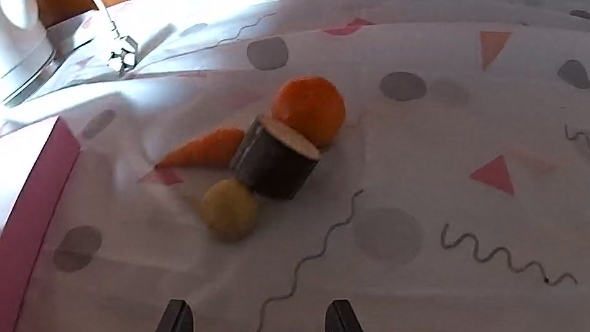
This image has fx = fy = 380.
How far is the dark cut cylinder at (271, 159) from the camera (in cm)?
17.2
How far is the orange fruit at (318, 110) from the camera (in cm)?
19.8
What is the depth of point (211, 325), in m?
0.149
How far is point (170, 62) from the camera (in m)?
0.293
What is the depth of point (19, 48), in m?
0.355
